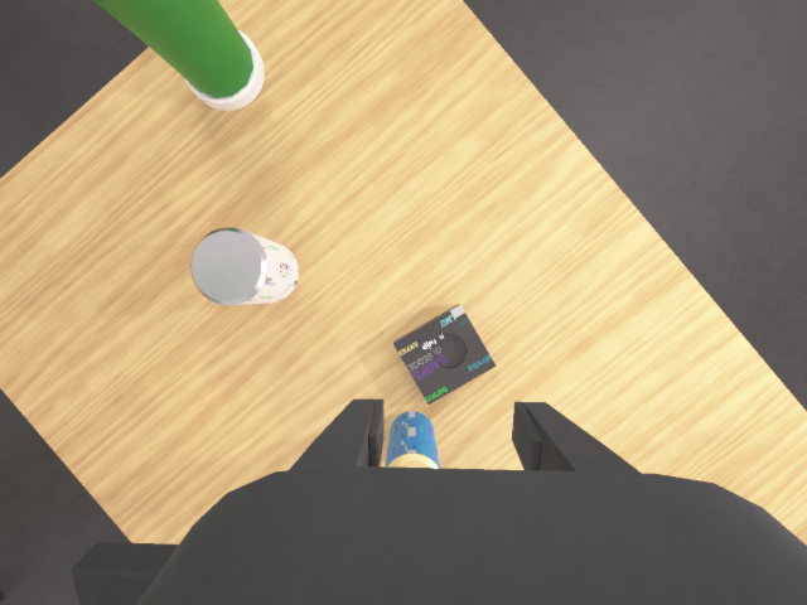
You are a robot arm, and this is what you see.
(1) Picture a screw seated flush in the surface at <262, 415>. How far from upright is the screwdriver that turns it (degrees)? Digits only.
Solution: 0
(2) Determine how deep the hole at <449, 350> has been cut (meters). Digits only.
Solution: 0.007
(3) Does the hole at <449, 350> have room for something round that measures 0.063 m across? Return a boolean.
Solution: False
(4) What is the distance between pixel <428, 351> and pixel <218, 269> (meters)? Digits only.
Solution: 0.234
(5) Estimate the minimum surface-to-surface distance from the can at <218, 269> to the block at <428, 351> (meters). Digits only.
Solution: 0.136
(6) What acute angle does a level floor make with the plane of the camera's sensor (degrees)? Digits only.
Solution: 2
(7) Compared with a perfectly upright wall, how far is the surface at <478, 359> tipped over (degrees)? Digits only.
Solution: 90
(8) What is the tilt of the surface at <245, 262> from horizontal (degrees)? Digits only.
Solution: 0
